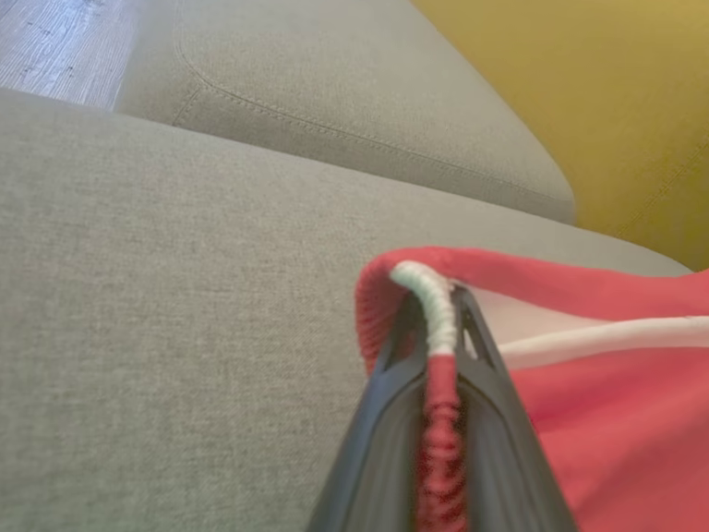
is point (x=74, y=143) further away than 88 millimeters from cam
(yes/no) Yes
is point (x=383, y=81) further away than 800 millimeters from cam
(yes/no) No
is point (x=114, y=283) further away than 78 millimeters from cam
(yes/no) Yes
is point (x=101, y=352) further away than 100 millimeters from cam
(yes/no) Yes
